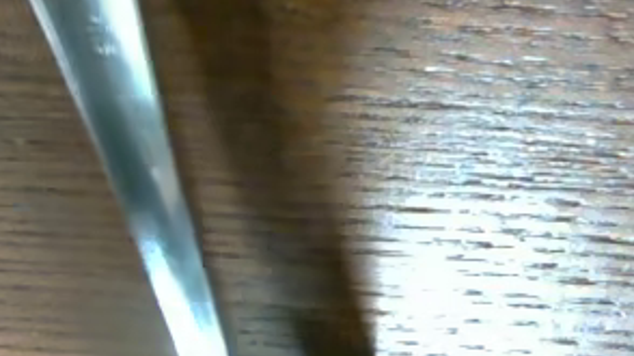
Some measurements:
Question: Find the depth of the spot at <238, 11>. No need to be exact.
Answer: 7 centimeters

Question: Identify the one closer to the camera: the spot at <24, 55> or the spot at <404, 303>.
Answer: The spot at <24, 55>

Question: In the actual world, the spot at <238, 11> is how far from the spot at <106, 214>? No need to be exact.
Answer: 3 centimeters

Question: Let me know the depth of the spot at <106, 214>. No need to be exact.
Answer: 8 centimeters

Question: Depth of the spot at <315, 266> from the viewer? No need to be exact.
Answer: 9 centimeters

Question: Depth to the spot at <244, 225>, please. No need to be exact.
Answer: 8 centimeters

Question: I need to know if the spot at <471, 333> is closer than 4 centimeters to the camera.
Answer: No

